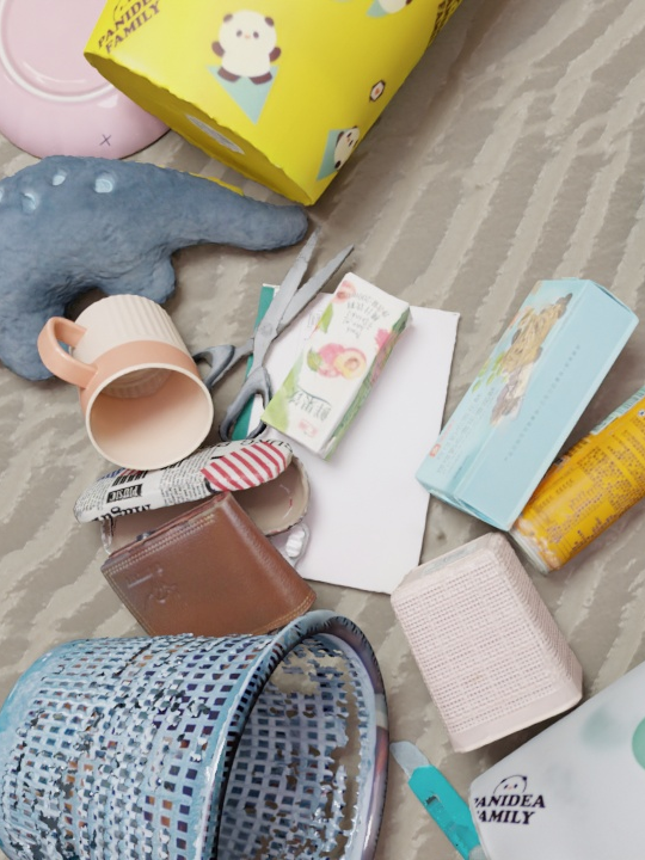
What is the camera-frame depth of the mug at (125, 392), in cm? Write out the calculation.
Edges: (86, 307), (179, 462)
Actual span across the view ≈ 12.3 cm
Apparent span = sqrt((179 - 86)^2 + (462 - 307)^2) = 181 px
Focal length ≈ 1100 px
Distance from the camera = focal length * actual span / apparent span = 1100 * 12.3 / 181 = 74.8 cm
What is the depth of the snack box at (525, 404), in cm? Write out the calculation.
Edges: (600, 284), (457, 509)
Actual span across the view ≈ 18.2 cm
Apparent span = sqrt((600 - 457)^2 + (509 - 284)^2) = 267 px
Distance from the camera = focal length * actual span / apparent span = 1100 * 18.2 / 267 = 75.0 cm
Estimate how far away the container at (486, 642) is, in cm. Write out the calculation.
Edges: (448, 552), (526, 728)
Actual span across the view ≈ 12.7 cm
Apparent span = sqrt((526 - 448)^2 + (728 - 552)^2) = 193 px
Distance from the camera = focal length * actual span / apparent span = 1100 * 12.7 / 193 = 72.4 cm
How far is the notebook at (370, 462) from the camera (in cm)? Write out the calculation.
Edges: (418, 306), (373, 593)
Actual span across the view ≈ 21.1 cm
Apparent span = sqrt((418 - 373)^2 + (593 - 306)^2) = 291 px
Distance from the camera = focal length * actual span / apparent span = 1100 * 21.1 / 291 = 79.8 cm
